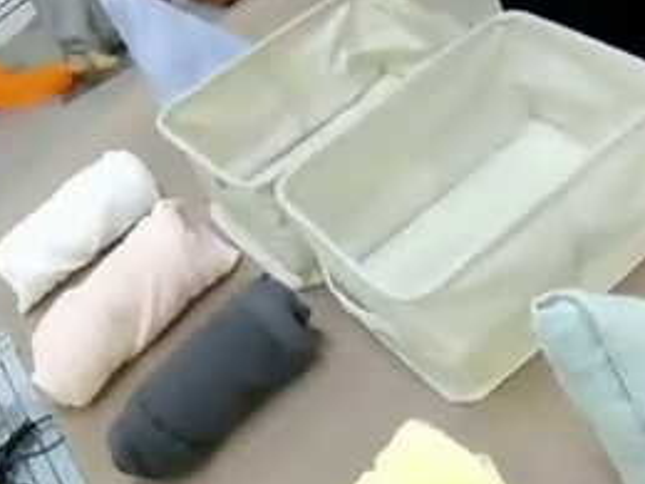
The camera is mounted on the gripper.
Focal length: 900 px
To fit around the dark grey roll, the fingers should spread 8.1 cm.
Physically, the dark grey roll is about 21.2 cm in length.
